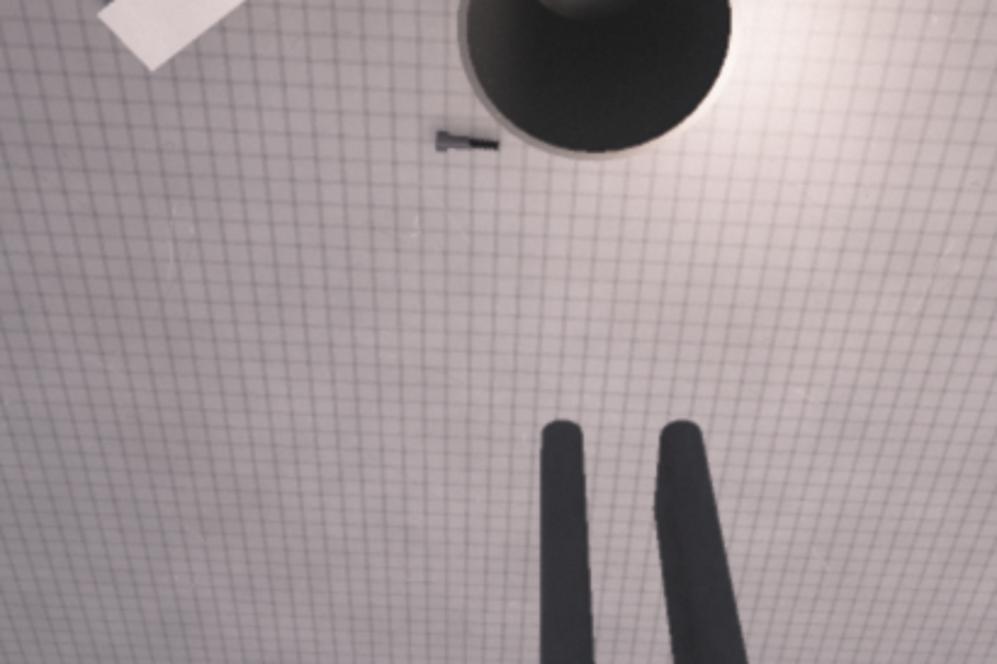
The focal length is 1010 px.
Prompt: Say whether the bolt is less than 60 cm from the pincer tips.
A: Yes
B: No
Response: A

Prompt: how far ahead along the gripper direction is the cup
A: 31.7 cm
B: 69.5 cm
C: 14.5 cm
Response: A

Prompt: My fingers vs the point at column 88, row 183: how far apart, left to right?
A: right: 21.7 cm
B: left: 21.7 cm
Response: B

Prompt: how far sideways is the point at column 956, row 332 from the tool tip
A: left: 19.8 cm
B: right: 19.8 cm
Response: B

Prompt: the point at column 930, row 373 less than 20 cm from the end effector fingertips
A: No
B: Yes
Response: A

